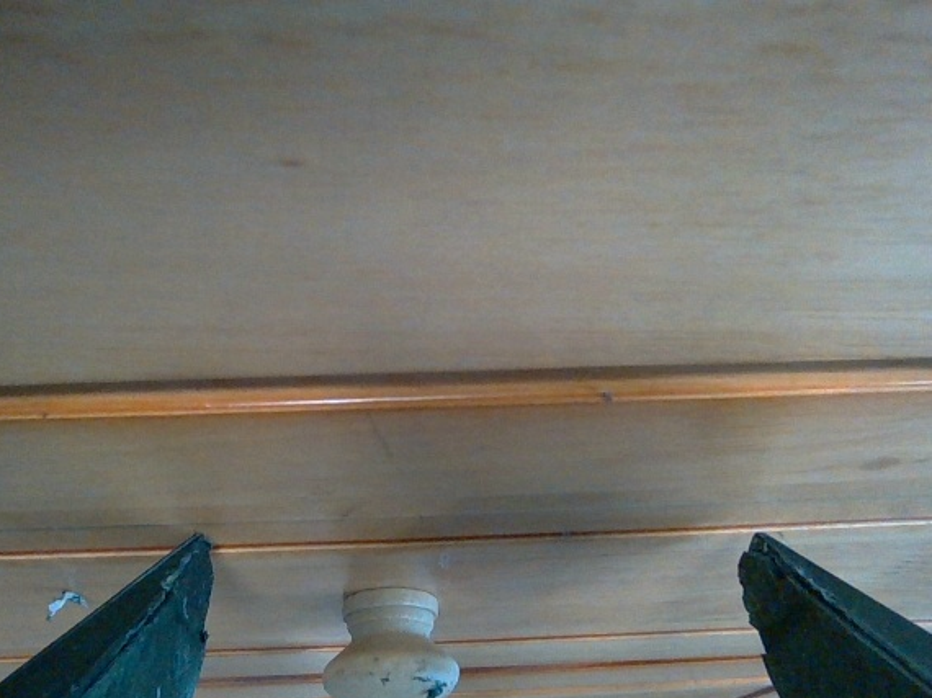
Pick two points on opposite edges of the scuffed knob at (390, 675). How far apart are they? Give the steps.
Actual size ~ 2.2 cm
Opposite edges: (331, 660), (451, 692)
Size in pixels = sqrt((451 - 331)**2 + (692 - 660)**2) = 124 px
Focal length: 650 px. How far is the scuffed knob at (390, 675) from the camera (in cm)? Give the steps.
Depth = focal length * actual size / size in pixels = 650 * 2.2 / 124 = 11.5 cm
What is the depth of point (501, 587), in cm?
12.2
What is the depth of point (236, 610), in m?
0.13
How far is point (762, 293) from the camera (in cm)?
6.1
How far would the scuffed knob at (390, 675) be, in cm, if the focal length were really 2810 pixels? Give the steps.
Depth = focal length * actual size / size in pixels = 2810 * 2.2 / 124 = 49.9 cm
